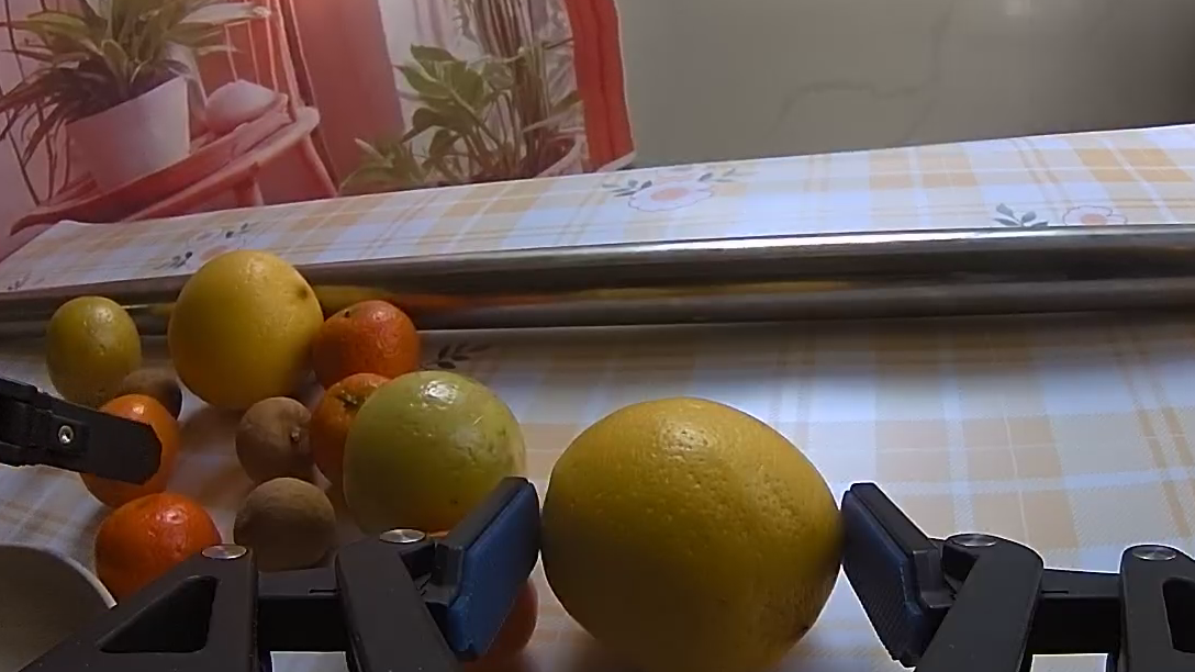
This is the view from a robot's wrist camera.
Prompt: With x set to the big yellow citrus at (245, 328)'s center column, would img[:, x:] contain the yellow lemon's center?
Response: yes

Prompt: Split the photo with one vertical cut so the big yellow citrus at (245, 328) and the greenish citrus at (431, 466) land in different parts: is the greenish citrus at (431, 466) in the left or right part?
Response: right

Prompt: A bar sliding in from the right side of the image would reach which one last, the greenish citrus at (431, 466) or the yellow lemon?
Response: the greenish citrus

